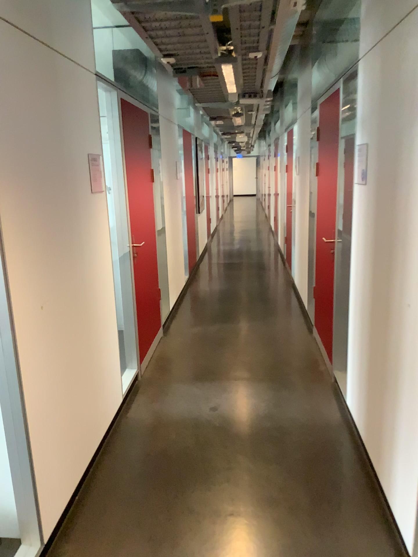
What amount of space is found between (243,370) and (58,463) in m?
1.93

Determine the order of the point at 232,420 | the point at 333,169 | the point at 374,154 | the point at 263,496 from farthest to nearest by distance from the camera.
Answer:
1. the point at 333,169
2. the point at 232,420
3. the point at 263,496
4. the point at 374,154

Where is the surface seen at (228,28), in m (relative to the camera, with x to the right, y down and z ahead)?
(0.11, -1.33, 2.53)

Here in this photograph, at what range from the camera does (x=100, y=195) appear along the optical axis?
9.30 feet

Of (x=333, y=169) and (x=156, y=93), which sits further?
(x=156, y=93)

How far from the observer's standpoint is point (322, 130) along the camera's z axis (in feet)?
12.3

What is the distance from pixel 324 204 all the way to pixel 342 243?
81cm

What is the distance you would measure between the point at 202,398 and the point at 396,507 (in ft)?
5.31

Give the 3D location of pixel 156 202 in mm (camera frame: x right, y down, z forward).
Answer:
(-503, -686, 4527)

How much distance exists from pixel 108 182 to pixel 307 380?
6.78 ft

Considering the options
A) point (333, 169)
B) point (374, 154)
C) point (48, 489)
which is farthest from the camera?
point (333, 169)

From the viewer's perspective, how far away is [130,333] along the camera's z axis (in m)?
3.50

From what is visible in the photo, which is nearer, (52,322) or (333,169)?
(52,322)

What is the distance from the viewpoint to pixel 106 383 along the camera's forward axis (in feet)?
9.41

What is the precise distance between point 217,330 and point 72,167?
275 centimetres

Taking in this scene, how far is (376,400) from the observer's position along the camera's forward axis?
2.26 meters

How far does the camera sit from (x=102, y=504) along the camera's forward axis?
2.30 meters

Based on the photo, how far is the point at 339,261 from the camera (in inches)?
127

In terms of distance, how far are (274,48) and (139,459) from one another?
8.80 feet

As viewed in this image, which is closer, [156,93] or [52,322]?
[52,322]

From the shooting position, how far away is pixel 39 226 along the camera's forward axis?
6.29 ft

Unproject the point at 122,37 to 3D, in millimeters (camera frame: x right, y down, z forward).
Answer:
(-837, -2287, 4488)

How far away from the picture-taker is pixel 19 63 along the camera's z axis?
1.78 metres
